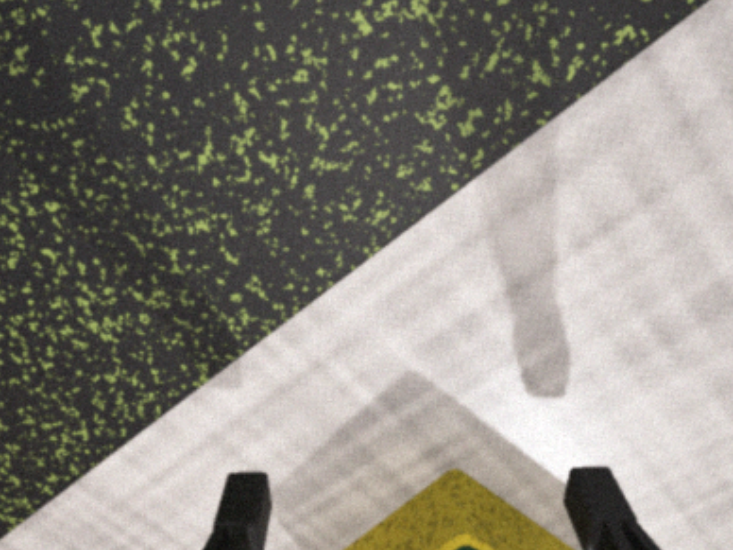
(1) How far back from the lens is point x=170, y=386 in inches?
Solution: around 5.2 inches
(2) How far back from the lens is point x=242, y=76 in inches?
Solution: around 4.0 inches
(3) How far back from the lens is point x=580, y=341 in inches?
Solution: around 4.9 inches
(4) How far back from the lens is point x=684, y=163 in inches?
Solution: around 4.2 inches
